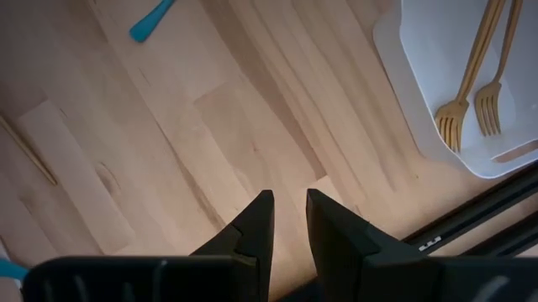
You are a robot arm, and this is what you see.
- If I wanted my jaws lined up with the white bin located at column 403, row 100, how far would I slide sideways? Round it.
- right by 0.14 metres
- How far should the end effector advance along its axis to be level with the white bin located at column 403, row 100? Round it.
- 0.21 metres
